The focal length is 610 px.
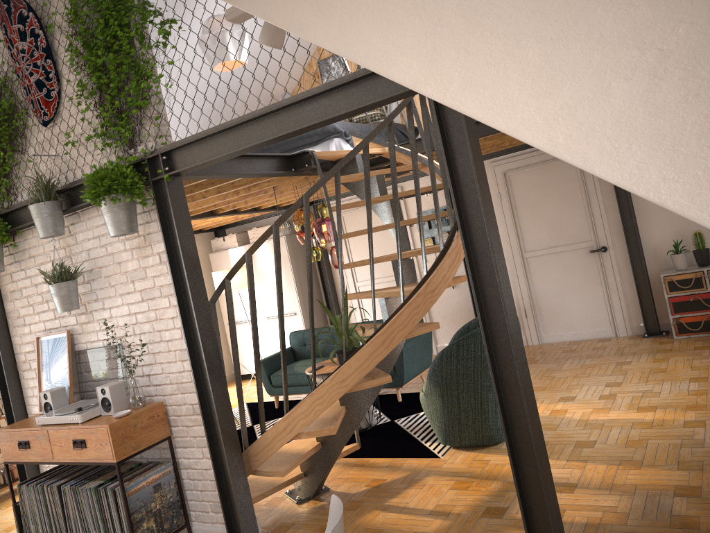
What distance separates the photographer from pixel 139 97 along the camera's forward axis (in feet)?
12.3

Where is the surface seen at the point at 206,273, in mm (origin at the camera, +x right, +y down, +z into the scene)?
(-2316, 522, 9609)

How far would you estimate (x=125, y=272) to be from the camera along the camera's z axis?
414 centimetres

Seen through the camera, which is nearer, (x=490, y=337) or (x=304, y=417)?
(x=490, y=337)

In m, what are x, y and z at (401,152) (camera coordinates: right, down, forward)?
(0.41, -0.78, 5.43)

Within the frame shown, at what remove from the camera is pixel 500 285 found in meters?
2.72

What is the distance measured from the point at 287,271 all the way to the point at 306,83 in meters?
2.69

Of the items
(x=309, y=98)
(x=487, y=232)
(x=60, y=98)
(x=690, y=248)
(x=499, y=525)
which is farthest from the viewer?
(x=690, y=248)

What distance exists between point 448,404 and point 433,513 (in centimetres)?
97

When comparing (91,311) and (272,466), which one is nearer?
(272,466)

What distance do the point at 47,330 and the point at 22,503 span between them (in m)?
1.22

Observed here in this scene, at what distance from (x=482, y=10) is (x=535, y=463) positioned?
244 cm

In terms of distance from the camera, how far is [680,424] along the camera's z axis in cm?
425

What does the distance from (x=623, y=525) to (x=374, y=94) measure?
253 centimetres

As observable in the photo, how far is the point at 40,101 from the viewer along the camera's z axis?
4275 mm

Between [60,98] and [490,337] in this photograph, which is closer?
[490,337]

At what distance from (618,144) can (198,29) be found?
6.78 meters

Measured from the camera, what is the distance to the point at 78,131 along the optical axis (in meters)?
4.23

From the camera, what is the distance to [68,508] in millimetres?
4017

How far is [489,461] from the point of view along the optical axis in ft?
14.2

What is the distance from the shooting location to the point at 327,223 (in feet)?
19.3

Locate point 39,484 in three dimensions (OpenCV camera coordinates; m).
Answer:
(-2.15, 1.66, 4.19)

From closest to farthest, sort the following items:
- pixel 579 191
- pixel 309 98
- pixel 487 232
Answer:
pixel 487 232
pixel 309 98
pixel 579 191
